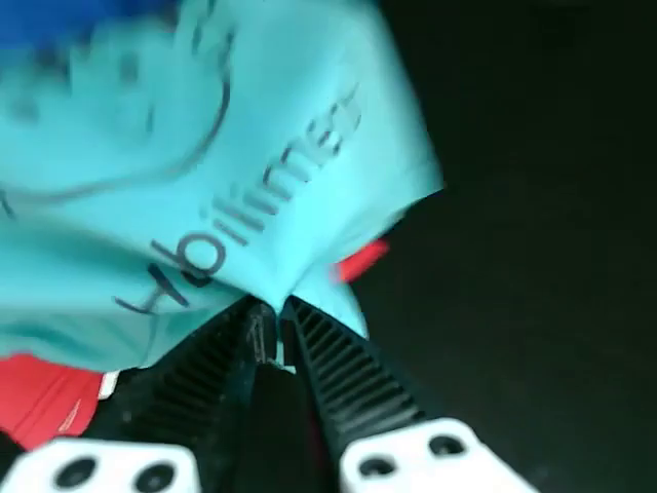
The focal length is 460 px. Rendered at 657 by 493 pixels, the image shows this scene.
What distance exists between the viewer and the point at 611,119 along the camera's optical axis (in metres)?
0.234

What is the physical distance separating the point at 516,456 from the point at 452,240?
4.97 inches

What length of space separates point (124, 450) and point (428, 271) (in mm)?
194

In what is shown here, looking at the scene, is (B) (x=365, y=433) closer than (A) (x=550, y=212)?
Yes

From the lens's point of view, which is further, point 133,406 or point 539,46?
point 539,46

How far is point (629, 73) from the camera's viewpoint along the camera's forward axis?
0.230m

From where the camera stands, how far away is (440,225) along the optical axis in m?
0.243

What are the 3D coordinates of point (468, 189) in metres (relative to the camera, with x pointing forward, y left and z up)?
(0.240, -0.073, 0.030)

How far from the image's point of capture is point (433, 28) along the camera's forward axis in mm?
228

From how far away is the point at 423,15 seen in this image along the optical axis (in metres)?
0.227

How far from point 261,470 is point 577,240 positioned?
212 millimetres

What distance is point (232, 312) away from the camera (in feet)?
0.393

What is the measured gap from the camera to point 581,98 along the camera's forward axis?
0.763 feet

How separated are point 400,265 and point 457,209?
4.1 cm

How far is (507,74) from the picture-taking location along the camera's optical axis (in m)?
0.231

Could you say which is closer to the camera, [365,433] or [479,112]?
[365,433]

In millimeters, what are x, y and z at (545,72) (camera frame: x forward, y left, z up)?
(231, -108, 86)

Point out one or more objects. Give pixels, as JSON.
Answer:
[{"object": "turquoise shirt", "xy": [206, 175]}]
